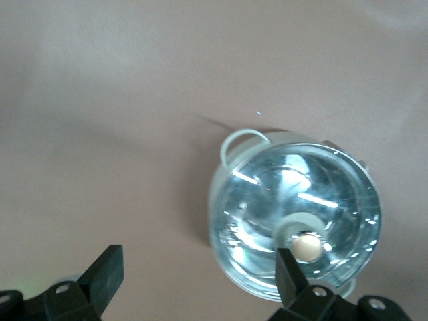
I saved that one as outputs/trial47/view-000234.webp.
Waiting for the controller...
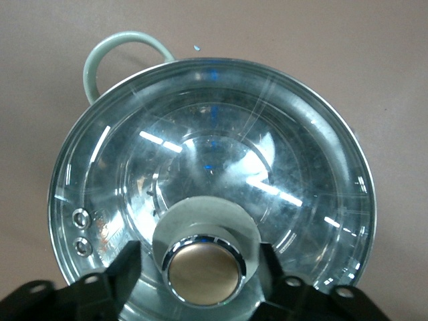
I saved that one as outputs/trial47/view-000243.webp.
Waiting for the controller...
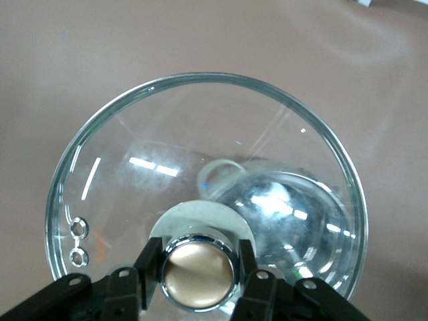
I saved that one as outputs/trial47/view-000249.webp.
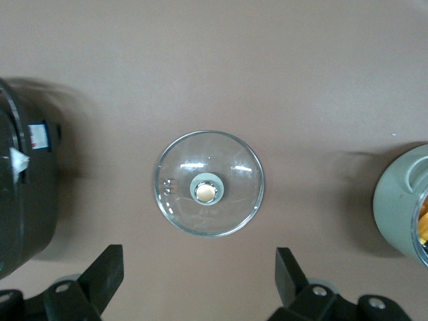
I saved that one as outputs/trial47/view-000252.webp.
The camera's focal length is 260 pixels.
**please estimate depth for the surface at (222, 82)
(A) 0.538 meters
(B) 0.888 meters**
A

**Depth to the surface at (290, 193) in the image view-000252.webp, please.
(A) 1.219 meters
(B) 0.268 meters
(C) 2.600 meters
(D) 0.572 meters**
D

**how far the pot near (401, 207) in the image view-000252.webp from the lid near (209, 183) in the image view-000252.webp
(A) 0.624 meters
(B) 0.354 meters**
B

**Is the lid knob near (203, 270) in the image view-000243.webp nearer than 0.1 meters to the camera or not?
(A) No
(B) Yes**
A

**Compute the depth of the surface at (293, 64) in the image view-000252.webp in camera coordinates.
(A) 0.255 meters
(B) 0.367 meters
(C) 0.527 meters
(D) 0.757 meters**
C

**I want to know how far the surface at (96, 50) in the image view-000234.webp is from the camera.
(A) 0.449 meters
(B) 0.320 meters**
A

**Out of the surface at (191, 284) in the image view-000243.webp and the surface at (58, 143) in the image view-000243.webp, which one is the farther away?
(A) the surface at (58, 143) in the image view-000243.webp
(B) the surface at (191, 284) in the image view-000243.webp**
A

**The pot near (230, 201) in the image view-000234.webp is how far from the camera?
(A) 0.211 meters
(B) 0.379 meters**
B

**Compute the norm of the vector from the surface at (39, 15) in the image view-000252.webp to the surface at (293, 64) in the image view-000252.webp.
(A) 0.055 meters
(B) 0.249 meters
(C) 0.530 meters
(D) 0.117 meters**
C

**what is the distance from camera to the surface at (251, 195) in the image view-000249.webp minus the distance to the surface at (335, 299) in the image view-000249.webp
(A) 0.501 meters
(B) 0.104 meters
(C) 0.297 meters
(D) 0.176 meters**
B

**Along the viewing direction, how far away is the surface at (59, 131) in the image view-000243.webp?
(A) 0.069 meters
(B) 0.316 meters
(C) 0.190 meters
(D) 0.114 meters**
B

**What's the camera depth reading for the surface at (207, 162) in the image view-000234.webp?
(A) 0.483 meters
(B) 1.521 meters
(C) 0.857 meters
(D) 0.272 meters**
A

